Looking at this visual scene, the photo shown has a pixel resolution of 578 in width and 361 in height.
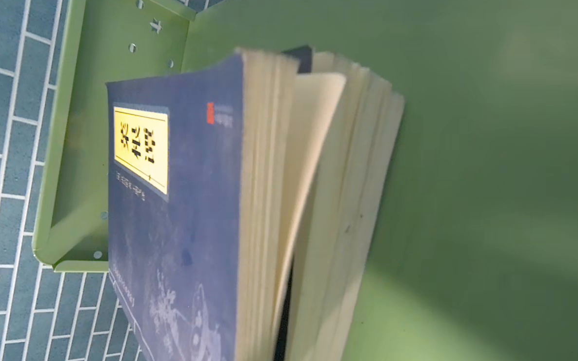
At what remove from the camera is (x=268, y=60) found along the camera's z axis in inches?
2.82

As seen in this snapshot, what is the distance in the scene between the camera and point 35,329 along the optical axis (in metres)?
0.579

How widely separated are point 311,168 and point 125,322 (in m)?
0.807

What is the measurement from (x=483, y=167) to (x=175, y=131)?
100 millimetres

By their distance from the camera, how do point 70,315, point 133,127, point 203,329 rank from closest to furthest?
point 203,329 < point 133,127 < point 70,315

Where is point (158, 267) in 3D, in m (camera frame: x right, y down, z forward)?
(-0.058, 0.036, 0.138)

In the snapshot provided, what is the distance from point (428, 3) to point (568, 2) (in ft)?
0.128

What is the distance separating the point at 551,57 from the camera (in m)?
0.103

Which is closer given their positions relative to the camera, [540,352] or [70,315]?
[540,352]

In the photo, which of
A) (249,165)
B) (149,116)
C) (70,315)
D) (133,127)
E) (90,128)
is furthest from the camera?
(70,315)

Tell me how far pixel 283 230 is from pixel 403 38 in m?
0.092

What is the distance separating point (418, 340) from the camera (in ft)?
0.366

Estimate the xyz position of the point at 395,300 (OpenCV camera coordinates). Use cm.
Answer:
(3.6, 3.9, 11.9)

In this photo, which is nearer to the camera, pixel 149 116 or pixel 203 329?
pixel 203 329

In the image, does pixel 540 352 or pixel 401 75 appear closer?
pixel 540 352

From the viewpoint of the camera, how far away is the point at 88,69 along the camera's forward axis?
0.711ft

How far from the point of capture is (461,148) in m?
0.114

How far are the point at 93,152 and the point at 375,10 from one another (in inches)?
7.90

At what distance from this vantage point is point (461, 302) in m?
0.106

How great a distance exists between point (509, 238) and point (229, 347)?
0.082 metres

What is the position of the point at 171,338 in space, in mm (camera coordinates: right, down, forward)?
(-47, 59, 123)

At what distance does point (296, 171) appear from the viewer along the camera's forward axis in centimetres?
7.9

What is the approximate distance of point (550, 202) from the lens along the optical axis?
0.319 feet
